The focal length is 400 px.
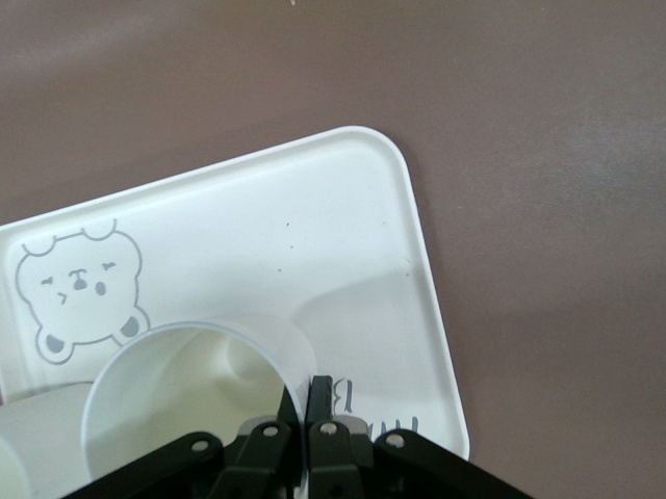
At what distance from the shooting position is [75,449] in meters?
0.23

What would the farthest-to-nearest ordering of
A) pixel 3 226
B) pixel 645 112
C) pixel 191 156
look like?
pixel 3 226
pixel 191 156
pixel 645 112

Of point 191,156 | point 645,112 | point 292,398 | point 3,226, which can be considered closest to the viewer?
point 292,398

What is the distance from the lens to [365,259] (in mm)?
246

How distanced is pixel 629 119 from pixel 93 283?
35.3 cm

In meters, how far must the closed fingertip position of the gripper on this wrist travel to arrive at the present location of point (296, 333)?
0.08

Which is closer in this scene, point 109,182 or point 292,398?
point 292,398

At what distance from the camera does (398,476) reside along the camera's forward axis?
103 mm

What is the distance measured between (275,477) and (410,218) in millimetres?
172

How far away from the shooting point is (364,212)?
245 millimetres

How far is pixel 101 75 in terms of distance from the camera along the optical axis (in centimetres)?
27.8

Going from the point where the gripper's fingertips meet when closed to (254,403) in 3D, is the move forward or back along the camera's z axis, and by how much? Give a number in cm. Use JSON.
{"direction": "forward", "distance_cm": 4.9}

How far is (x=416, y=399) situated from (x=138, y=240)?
0.21 metres

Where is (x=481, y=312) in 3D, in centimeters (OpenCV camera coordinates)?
(8.6, 3.6, 23.8)

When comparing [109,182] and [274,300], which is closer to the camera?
[274,300]

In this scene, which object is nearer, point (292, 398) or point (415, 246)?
point (292, 398)

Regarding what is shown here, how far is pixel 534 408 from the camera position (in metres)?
0.23

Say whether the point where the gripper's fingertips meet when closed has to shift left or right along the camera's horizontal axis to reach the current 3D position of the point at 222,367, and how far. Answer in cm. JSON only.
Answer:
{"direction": "left", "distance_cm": 4.9}

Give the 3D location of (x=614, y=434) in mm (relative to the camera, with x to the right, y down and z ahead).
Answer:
(159, 104, 227)

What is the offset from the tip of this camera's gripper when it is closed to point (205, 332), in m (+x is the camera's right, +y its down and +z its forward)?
(-0.056, -0.018, 0.044)

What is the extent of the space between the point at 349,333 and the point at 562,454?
0.14 meters

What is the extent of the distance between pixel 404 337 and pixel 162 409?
5.38 inches

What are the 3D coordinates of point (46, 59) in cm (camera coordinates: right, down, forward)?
(-20.7, -13.7, 28.5)

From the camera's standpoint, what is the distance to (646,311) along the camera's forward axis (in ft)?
0.73

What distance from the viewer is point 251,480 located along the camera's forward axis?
3.49 inches

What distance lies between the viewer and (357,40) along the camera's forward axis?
0.805 feet

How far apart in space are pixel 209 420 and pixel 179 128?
18.6cm
